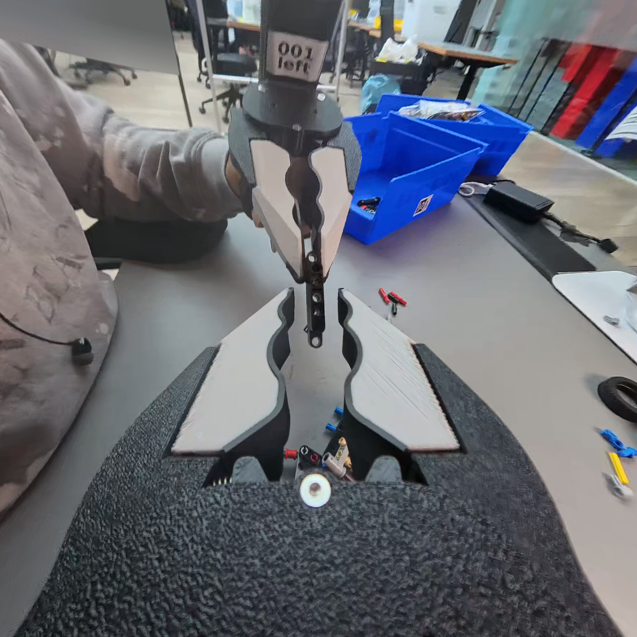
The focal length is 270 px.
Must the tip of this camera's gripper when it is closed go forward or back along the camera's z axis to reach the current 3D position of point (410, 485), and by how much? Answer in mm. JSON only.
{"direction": "back", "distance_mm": 100}

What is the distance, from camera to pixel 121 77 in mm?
3408

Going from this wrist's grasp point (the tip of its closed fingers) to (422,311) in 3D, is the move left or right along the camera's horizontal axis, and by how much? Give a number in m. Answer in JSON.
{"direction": "right", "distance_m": 0.127}

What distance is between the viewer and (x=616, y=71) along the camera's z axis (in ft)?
10.532

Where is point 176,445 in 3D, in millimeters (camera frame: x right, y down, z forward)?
(-34, 30, 63)

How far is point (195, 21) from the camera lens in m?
2.263

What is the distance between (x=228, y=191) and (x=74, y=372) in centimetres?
20.6

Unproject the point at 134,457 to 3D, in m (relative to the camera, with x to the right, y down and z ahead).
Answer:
(-0.042, 0.032, 0.061)

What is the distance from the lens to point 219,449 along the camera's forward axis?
0.063 m

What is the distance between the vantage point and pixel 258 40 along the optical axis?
7.932ft

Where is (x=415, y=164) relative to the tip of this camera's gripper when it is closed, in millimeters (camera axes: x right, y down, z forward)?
(199, -302, 397)

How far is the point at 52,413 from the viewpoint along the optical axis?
18.1 centimetres

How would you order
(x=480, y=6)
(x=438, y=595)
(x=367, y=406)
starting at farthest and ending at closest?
(x=480, y=6) → (x=367, y=406) → (x=438, y=595)

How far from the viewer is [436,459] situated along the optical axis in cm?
6.1

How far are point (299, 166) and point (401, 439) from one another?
20.7cm

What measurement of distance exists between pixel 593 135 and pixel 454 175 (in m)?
5.025

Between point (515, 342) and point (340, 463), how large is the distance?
0.259m

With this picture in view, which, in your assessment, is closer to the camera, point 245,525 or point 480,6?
point 245,525

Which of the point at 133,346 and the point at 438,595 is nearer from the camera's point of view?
the point at 438,595

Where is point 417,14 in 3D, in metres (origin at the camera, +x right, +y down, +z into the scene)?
(1.160, -3.578, 3.142)

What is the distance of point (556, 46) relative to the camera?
3.681 metres

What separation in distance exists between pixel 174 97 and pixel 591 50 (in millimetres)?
5160

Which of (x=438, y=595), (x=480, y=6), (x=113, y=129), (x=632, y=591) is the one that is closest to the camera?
(x=438, y=595)

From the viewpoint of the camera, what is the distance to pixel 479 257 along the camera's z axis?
41.4cm

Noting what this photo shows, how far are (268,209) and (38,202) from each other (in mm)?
196

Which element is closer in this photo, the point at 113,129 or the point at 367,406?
the point at 367,406

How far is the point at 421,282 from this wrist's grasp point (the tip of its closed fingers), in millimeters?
252
